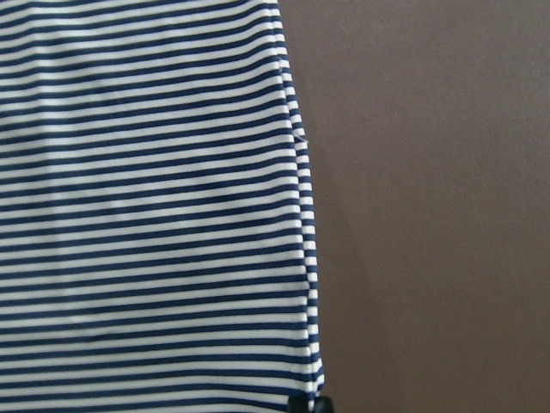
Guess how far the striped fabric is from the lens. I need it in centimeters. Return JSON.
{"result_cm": 18.2}
